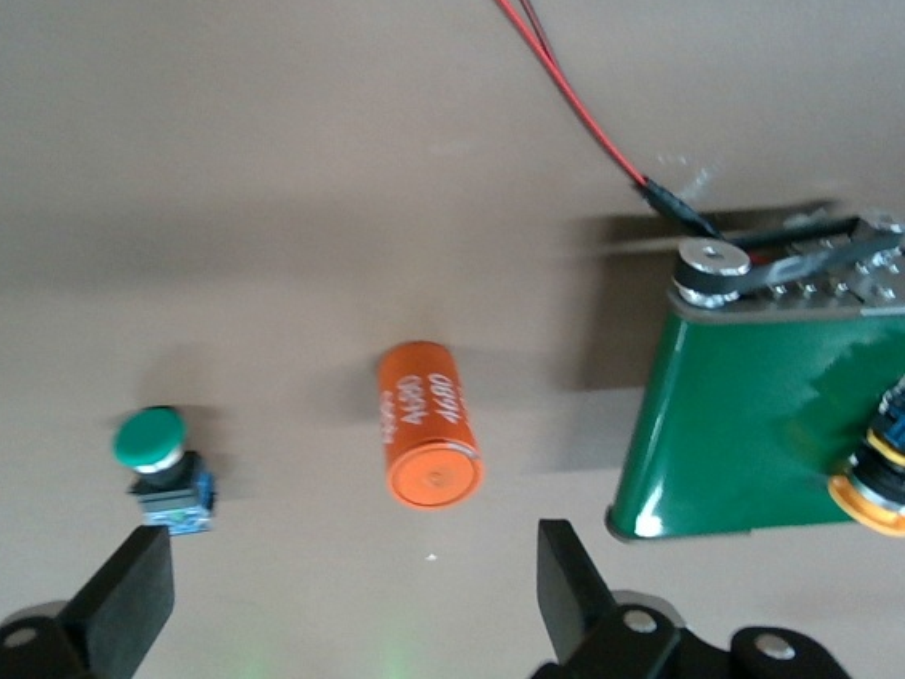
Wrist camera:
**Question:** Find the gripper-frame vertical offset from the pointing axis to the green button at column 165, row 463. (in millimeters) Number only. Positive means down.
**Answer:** 40

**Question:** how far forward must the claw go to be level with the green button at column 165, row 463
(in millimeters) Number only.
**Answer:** 167

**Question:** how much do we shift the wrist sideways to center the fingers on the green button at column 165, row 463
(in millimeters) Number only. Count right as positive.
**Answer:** -115

